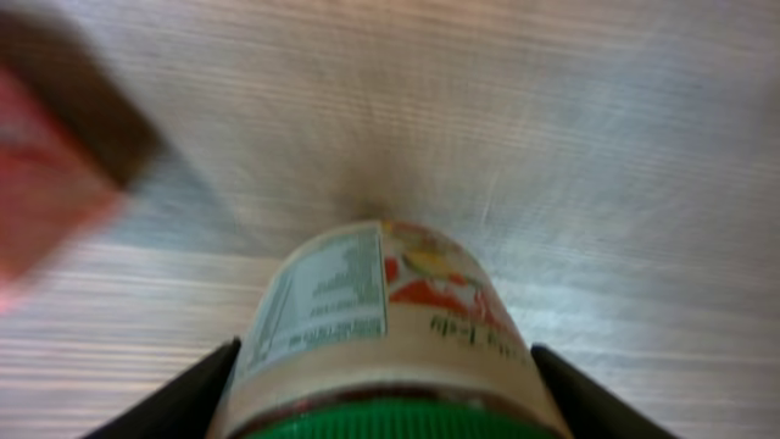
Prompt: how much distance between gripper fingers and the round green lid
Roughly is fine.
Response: 4 cm

